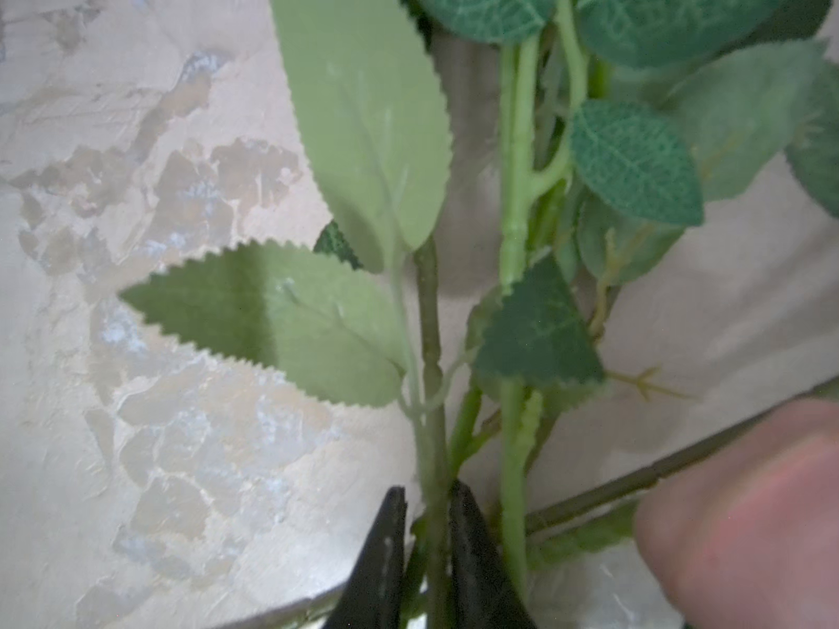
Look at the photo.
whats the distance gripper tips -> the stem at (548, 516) approx. 35mm
